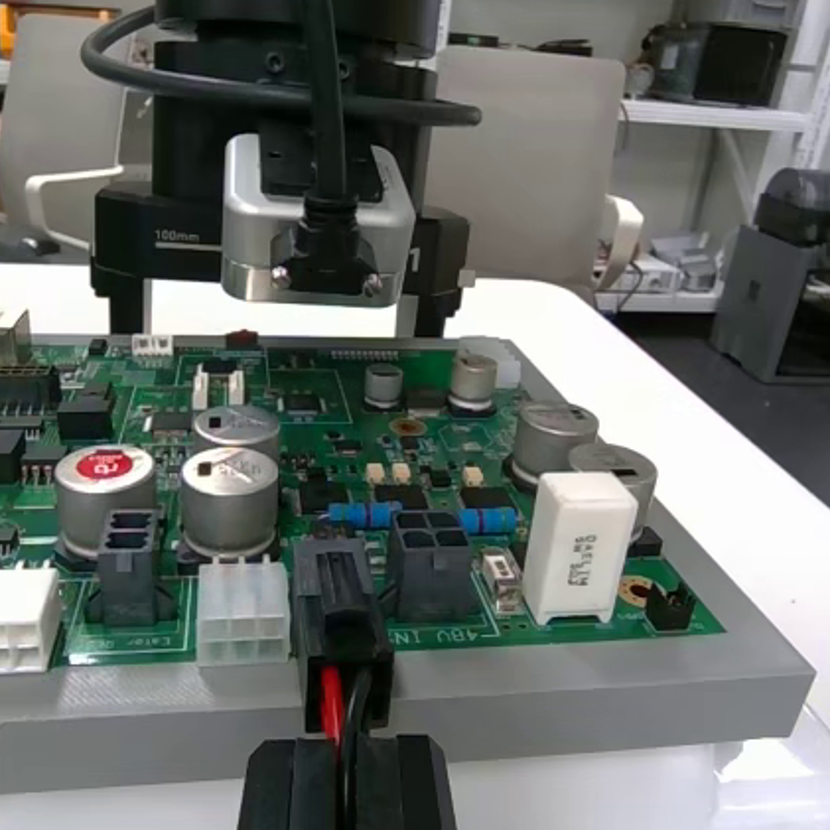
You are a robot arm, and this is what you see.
(1) gripper aperture needed for the white socket at pixel 247,612 in mm?
Solution: 14 mm
(2) depth from camera for the white socket at pixel 247,612
(in mm)
Solution: 117 mm
(3) how far is the little black plug at pixel 338,612 from the black socket at pixel 428,543 in real life
(in mm)
Solution: 23 mm
